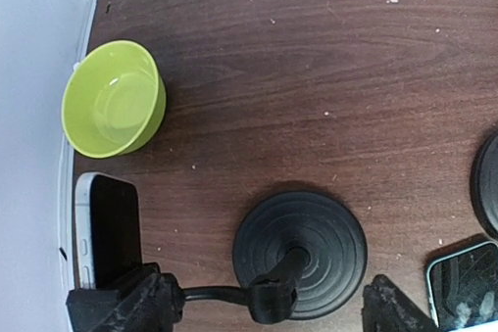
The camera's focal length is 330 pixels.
Q: What forward distance along the tool axis separates the fingertips from the green bowl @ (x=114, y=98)? Measure in millimetres. Number only.
A: 238
Q: Sideways move to line up with the green bowl, please. Measure in millimetres. Number only. Count right as positive.
A: -160
Q: What advance is still needed to bring the fingertips level with the dark phone @ (x=465, y=280)? Measure in millimetres. Number only.
A: 86
